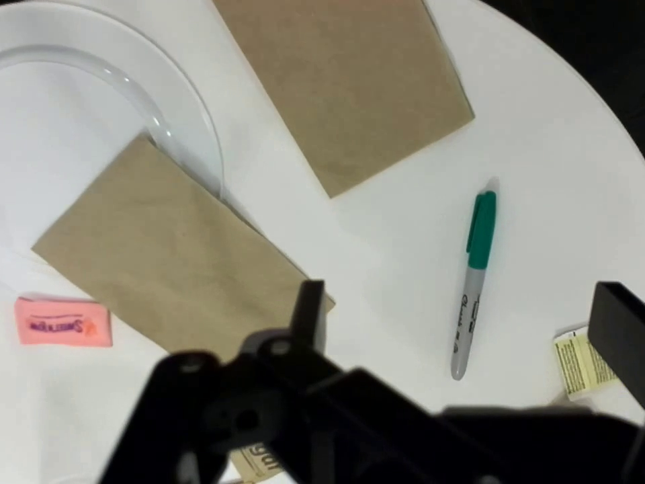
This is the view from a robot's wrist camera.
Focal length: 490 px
The straight-line distance between the brown sheet at [179, 249] and the yellow packet at [578, 366] is 0.285 metres.
Looking through the camera, the brown sheet is about 0.310 metres away.
The estimated width of the brown sheet is 0.135 metres.
